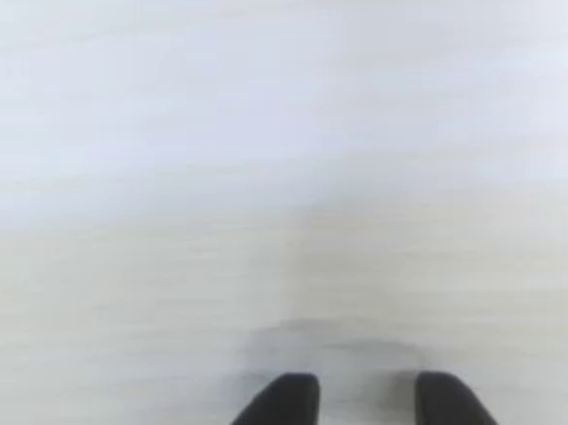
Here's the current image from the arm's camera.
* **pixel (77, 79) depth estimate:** 14.2 cm
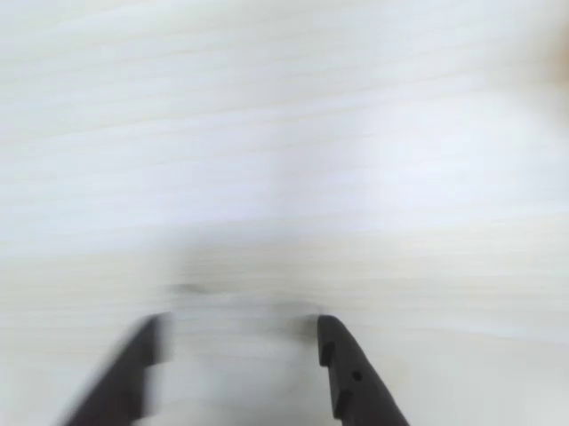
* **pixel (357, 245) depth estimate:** 12.9 cm
